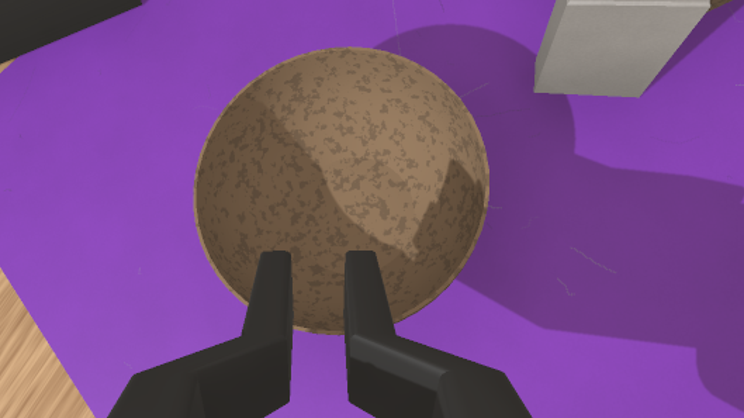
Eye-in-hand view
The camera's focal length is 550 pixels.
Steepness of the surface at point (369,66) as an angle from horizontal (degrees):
85
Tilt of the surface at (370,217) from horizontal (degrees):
0
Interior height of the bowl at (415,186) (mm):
43
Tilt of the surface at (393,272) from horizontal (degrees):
38
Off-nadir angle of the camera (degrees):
16
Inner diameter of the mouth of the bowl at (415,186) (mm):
90
